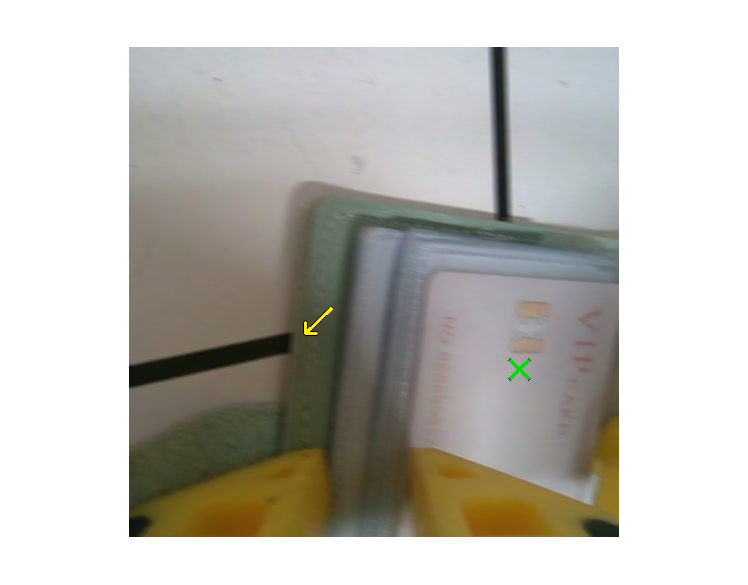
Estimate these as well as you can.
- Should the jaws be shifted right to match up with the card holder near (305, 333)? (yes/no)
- No
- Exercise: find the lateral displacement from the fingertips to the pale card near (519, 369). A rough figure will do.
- Right: 3 centimetres
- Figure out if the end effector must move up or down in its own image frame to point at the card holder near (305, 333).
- Up
